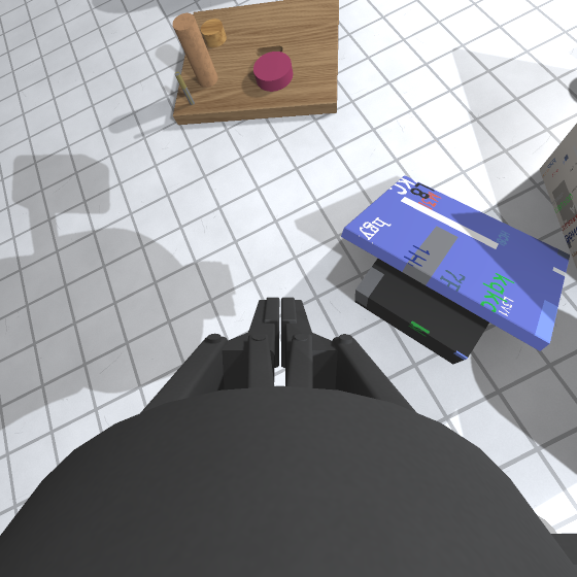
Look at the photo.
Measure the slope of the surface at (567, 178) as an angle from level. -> roughly 90 degrees
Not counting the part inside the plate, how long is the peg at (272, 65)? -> roughly 1 centimetre
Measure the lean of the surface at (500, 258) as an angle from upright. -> roughly 60 degrees
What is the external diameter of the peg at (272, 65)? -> roughly 3 centimetres
